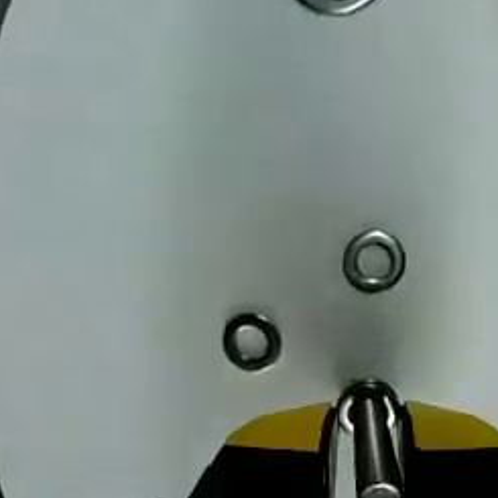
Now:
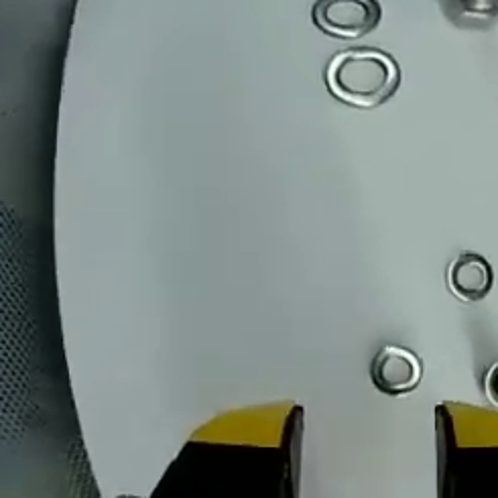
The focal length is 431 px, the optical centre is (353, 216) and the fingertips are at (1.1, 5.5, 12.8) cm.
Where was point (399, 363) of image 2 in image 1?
[254, 336]
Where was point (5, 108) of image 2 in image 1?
out of view
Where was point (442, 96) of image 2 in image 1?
[425, 20]
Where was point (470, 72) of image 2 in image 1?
[473, 1]
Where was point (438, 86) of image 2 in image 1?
[425, 7]
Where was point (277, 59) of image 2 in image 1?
out of view
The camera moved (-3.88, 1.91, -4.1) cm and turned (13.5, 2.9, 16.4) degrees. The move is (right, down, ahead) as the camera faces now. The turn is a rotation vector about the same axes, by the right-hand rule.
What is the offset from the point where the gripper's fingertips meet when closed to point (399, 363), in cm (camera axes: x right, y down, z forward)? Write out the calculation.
Match in image 1: (254, 336)
Lens distortion: small
Without the rotation = (254, 336) rotated by (-13.5, -2.9, -16.4) degrees = (277, 487)
Parallax in y = 487 - 363 = 124 px
Pixels from centre = 487 - 216 = 271 px
Depth = (focal length × move down - pixels from centre × move ahead) / parallax = (431 × 1.91 - 271 × (-4.1)) / 124 = (823.21 - (-1111.1)) / 124 = 1934.31 / 124 = 15.6 cm
Right of the camera ≈ 1.7 cm
Down from the camera ≈ 5.6 cm
Offset = (right, down, depth) - fingertips = (1.7, 5.6, 15.6) - (1.1, 5.5, 12.8) = (0.6, 0.1, 2.8) cm
Between the fingers? no
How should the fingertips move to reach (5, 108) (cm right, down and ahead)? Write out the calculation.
Match in image 1: out of view, so can't triangulate
Estimated depth ≈ 18.3 cm
Right of the camera ≈ -20.2 cm
Down from the camera ≈ -6.3 cm
Offset = (right, down, depth) - fingertips = (-20.2, -6.3, 18.3) - (1.1, 5.5, 12.8) = (-21.3, -11.8, 5.5) cm
Between the fingers? no
